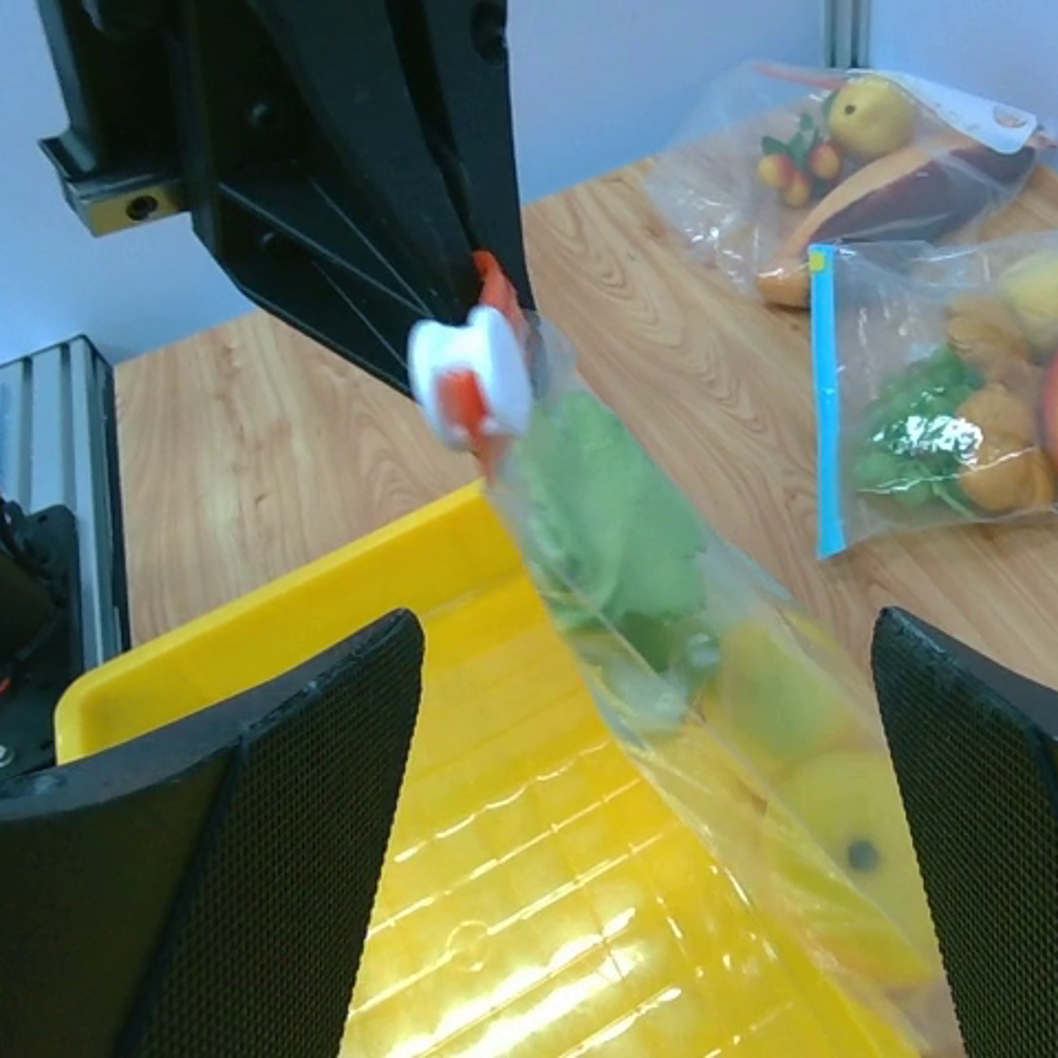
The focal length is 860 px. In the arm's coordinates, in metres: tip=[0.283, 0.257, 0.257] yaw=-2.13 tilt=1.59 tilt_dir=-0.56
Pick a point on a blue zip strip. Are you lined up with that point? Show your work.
Blue zip strip: pixel (829, 419)
Spot straight below the gripper: (647, 641)
Gap right in the image ~ 0.072 m
Gap up in the image ~ 0.274 m
Image right, in the arm's axes = (cos(yaw), sin(yaw)) = (cos(-2.13), sin(-2.13)) = (-0.531, -0.848)
Image up, in the arm's axes = (-sin(yaw), cos(yaw)) = (0.848, -0.531)
Move = gap right * image right + gap up * image up = 0.072 * (-0.531, -0.848) + 0.274 * (0.848, -0.531) = (0.194, -0.207) m
Goal = tip + move = (0.283, 0.257) + (0.194, -0.207) = (0.477, 0.050) m
Distance to move = sqrt(0.194**2 + (-0.207)**2) = 0.284 m
Lined up (within 0.02 m)? 0.284 >= 0.02, so no
